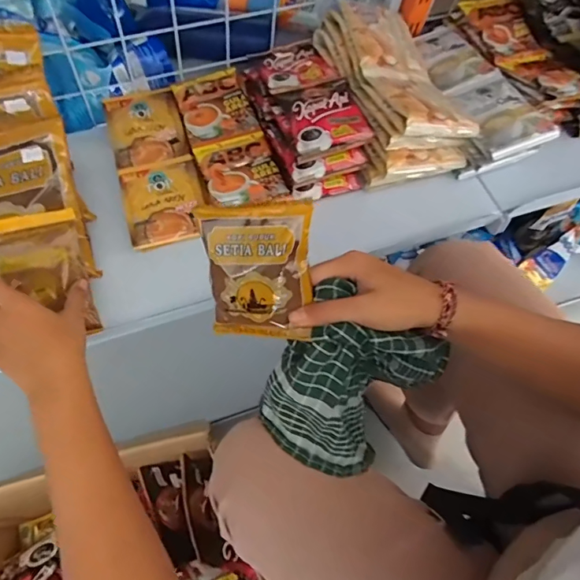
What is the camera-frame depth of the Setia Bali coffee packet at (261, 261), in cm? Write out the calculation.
Edges: (261, 203), (260, 336)
Real size across the view ≈ 10.7 cm
Size in pixels = √((261 − 260)² + (336 − 203)²) = 133 px
Focal length ≈ 450 px
Distance from the camera = focal length × real size ÷ size in pixels = 450 × 10.7 ÷ 133 = 36.2 cm
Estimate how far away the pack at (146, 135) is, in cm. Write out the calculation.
Edges: (109, 136), (181, 120)
Real size across the view ≈ 9.1 cm
Size in pixels = √((181 − 109)² + (136 − 120)²) = 74 px
Distance from the camera = focal length × real size ÷ size in pixels = 450 × 9.1 ÷ 74 = 55.3 cm
